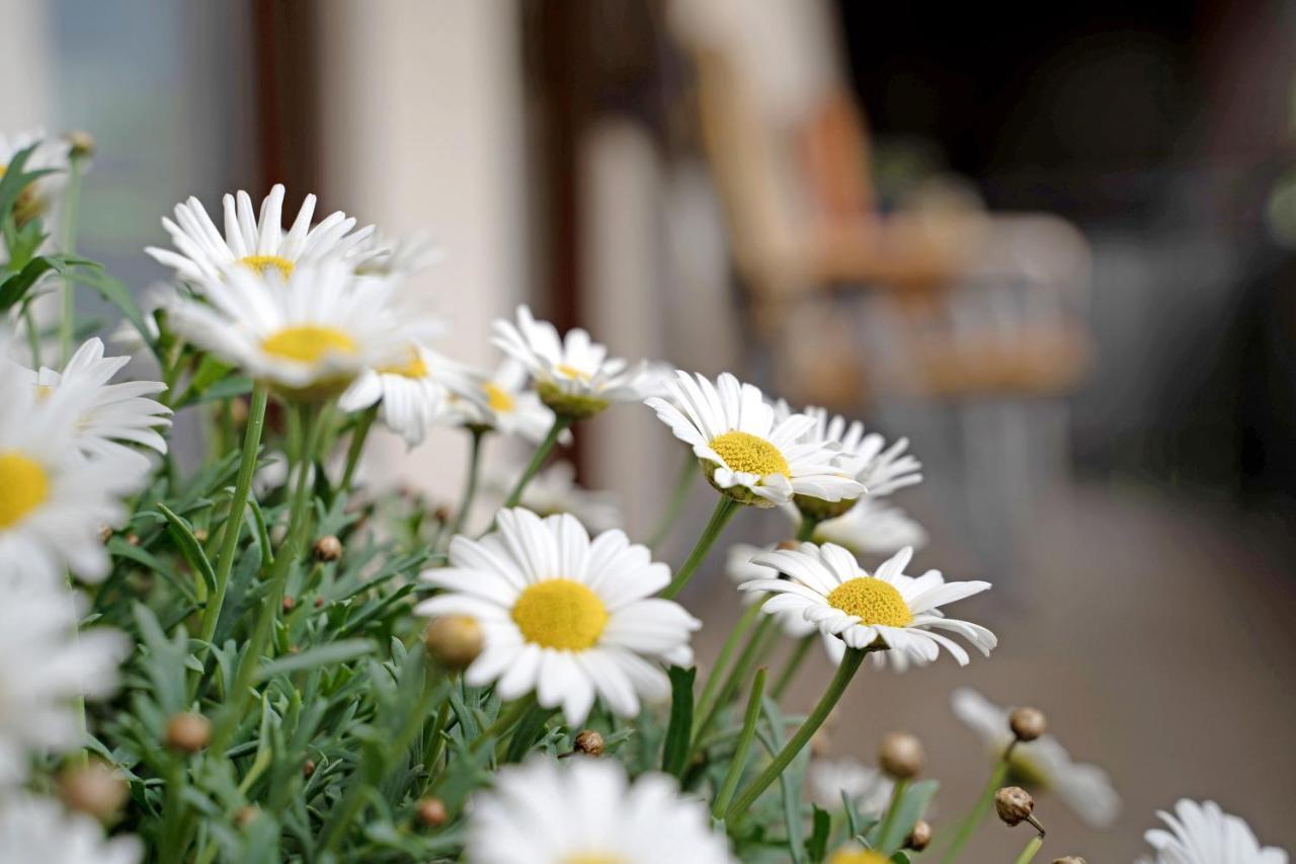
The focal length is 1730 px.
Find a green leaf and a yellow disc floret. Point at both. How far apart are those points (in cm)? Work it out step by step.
Green leaf: at (679, 720), depth: about 29.2 cm
Yellow disc floret: at (308, 342), depth: about 22.6 cm
Offset in the image plane: about 7.8 cm
Depth offset = 29.2 - 22.6 = 6.6 cm
Total distance = sqrt(offset in the image plane^2 + depth offset^2) = sqrt(7.8^2 + 6.6^2) = 10.2 cm
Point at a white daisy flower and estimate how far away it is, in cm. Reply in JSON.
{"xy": [565, 614], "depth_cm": 23.5}
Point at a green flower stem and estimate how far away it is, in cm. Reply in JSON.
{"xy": [235, 518], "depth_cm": 26.3}
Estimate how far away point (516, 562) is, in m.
0.24
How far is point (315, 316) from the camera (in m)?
0.23
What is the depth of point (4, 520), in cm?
20.9
